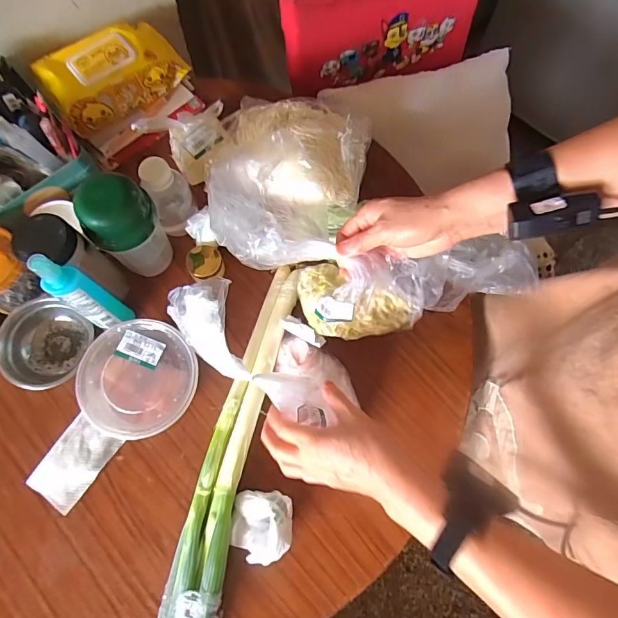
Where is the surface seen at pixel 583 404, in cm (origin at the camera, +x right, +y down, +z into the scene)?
(25.9, 9.1, 40.6)

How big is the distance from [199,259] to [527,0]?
1260 millimetres

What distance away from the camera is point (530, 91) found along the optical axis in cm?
149.1

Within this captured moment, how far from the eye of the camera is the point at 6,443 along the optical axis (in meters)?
0.576

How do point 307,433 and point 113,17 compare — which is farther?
point 113,17

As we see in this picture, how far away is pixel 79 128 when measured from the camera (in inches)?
26.15

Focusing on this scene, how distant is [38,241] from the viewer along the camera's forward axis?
48.1cm

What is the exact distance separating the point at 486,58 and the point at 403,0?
0.717ft

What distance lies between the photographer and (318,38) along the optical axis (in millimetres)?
783

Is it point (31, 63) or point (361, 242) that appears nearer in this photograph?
point (361, 242)

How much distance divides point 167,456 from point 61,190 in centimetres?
40.9

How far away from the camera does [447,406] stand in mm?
609

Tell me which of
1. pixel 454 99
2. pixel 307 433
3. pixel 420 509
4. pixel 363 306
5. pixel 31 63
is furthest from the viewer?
pixel 454 99

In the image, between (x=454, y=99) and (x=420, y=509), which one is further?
(x=454, y=99)

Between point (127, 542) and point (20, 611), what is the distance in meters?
0.137

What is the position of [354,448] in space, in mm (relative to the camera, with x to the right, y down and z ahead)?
(45, 137, 423)

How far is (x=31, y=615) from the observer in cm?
51.7

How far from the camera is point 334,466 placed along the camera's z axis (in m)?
0.435

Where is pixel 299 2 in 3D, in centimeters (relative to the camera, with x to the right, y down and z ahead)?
(-1.5, -50.8, 71.3)

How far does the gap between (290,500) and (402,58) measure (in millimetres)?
868

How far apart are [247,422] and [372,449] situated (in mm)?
198

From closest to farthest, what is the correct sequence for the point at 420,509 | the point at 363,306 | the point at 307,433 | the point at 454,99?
the point at 420,509 → the point at 307,433 → the point at 363,306 → the point at 454,99

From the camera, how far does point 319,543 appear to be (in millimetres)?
555
